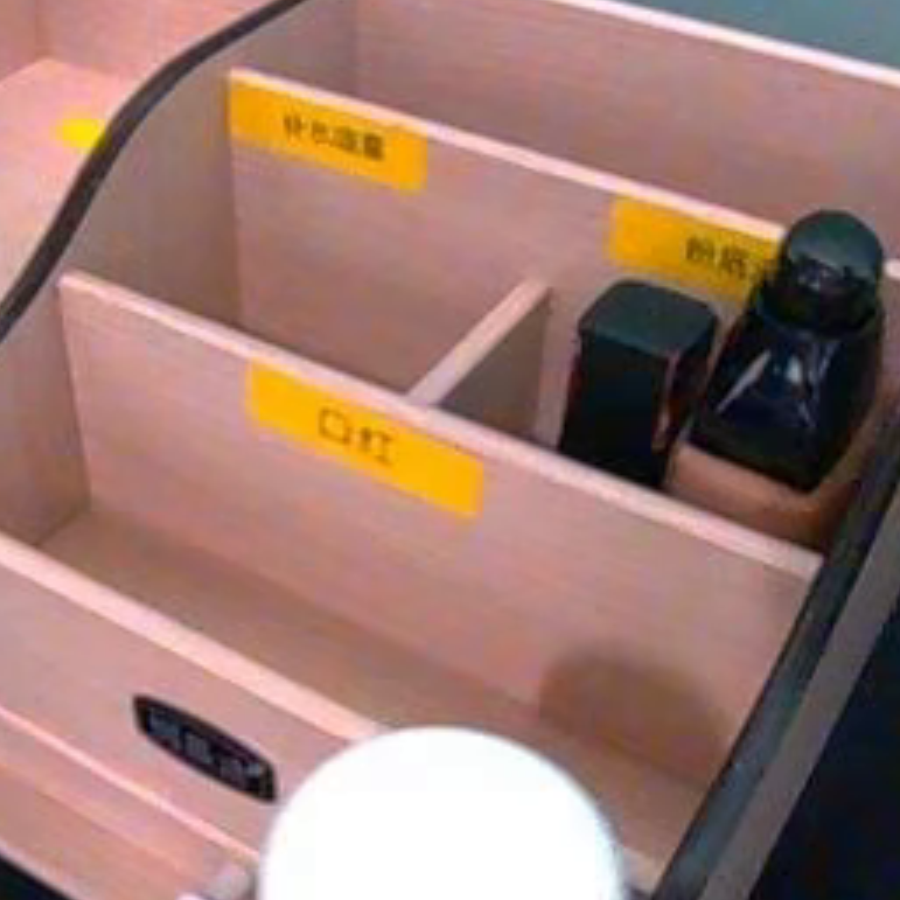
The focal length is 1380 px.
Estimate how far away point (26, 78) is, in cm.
39.2
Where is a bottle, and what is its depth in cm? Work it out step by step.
Location: (796, 372)
Edges: (751, 467), (870, 229)
Span in pixels = sqrt((870 - 751)**2 + (467 - 229)**2) = 266 px
Actual span ~ 4.2 cm
Distance from the camera = focal length * actual span / span in pixels = 1380 * 4.2 / 266 = 21.8 cm
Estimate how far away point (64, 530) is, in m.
0.312
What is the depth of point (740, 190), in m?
0.306
